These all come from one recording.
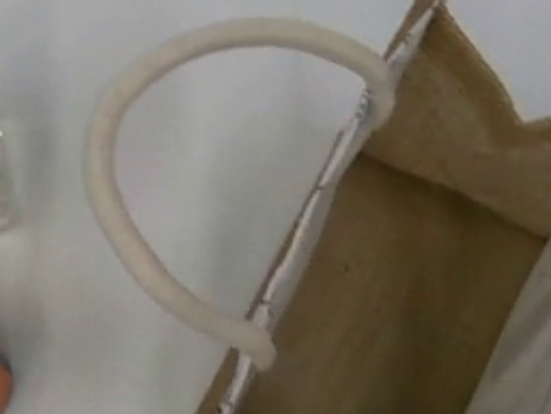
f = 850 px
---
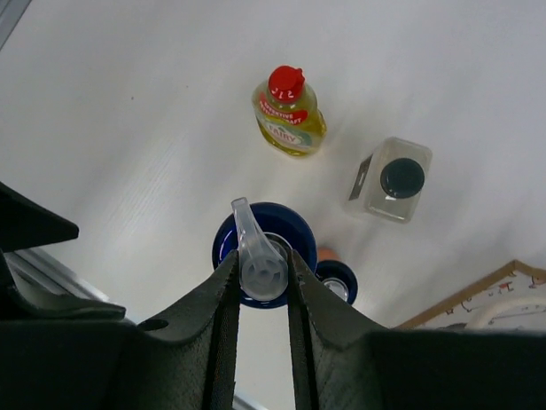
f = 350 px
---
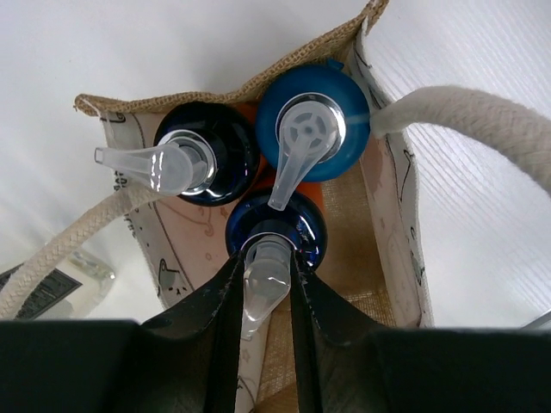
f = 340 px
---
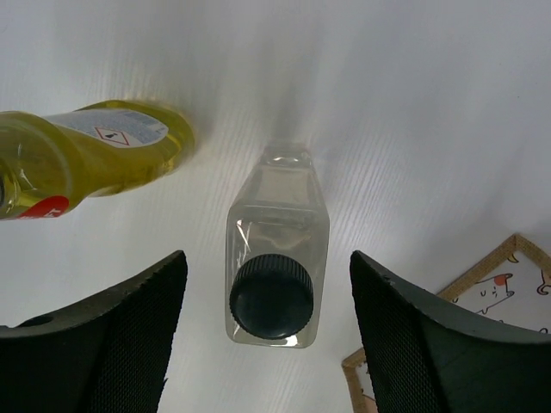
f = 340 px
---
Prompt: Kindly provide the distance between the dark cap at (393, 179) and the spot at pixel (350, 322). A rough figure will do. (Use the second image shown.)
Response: About 24 cm

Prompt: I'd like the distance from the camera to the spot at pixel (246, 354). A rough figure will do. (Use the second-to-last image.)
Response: About 22 cm

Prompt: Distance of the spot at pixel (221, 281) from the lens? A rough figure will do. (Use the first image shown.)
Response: About 47 cm

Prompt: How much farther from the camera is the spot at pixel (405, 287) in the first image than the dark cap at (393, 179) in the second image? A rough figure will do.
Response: 18 cm

